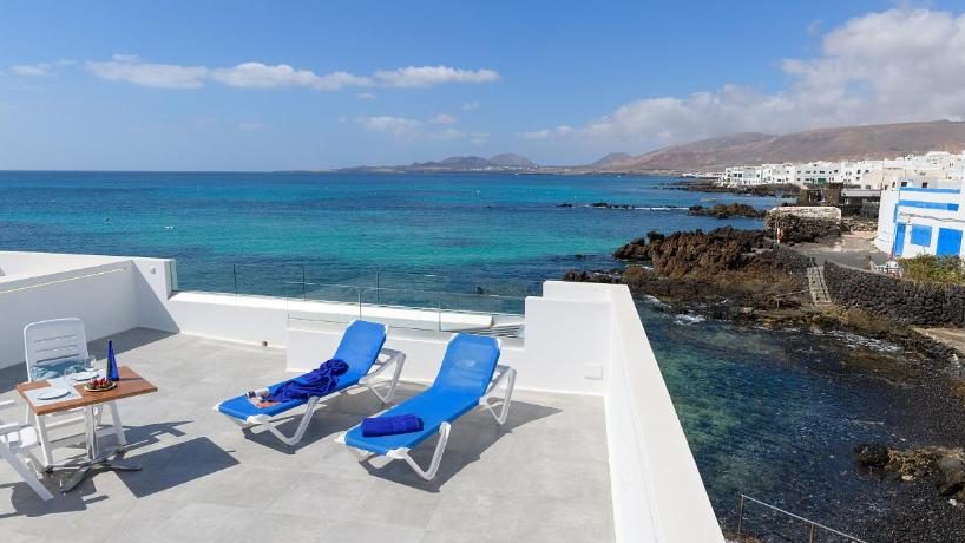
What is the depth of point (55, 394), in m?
4.266
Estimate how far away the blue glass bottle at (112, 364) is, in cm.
450.0
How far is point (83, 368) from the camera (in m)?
4.863
